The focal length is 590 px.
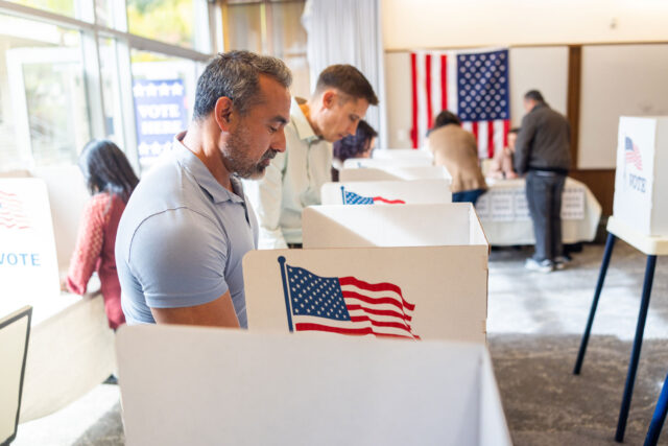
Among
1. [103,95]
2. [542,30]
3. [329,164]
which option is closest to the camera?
[329,164]

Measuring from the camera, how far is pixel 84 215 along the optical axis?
91.0 inches

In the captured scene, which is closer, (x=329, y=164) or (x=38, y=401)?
(x=38, y=401)

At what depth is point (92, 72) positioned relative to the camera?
3.46 meters

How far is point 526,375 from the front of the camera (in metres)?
2.71

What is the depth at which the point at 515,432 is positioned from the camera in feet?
7.27

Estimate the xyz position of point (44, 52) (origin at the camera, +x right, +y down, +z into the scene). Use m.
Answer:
(-1.55, -0.91, 3.13)

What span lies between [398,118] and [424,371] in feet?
18.7

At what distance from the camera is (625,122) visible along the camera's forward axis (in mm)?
2266

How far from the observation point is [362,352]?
21.5 inches

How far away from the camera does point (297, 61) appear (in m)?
6.10

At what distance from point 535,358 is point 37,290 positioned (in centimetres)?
225

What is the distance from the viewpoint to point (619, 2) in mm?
5789

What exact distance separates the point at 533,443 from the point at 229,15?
208 inches

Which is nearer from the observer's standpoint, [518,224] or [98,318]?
[98,318]

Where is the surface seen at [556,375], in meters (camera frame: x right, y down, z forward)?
(1.03, 0.70, 2.70)

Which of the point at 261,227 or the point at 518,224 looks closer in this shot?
the point at 261,227

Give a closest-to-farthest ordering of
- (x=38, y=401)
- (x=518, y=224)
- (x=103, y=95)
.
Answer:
(x=38, y=401)
(x=103, y=95)
(x=518, y=224)

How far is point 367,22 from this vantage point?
5.89m

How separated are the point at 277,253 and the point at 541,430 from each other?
160 centimetres

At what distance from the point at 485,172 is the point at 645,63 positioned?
1.97 meters

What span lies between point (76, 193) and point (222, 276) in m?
1.92

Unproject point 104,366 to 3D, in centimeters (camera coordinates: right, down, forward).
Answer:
(-94, 58, 239)
